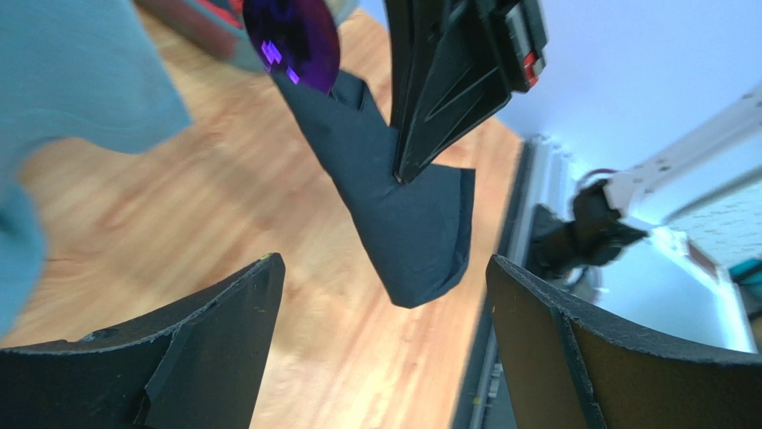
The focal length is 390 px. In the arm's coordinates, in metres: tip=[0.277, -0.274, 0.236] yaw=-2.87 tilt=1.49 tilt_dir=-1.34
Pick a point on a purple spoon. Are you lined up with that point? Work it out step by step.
Purple spoon: pixel (292, 31)
Spot straight below the gripper: (262, 380)
Gap right in the image: about -0.055 m (measured parallel to the ground, though from here the point appears right of the landing spot)
Gap up in the image: about 0.099 m
Image right, in the arm's axes = (cos(yaw), sin(yaw)) = (cos(-2.87), sin(-2.87)) = (-0.963, -0.268)
Image up, in the arm's axes = (-sin(yaw), cos(yaw)) = (0.268, -0.963)
Move = gap right * image right + gap up * image up = -0.055 * (-0.963, -0.268) + 0.099 * (0.268, -0.963) = (0.079, -0.081) m
Goal = tip + move = (0.277, -0.274) + (0.079, -0.081) = (0.356, -0.355) m
Distance to move = sqrt(0.079^2 + (-0.081)^2) = 0.113 m
Lined up (within 0.02 m)? 0.113 >= 0.02, so no
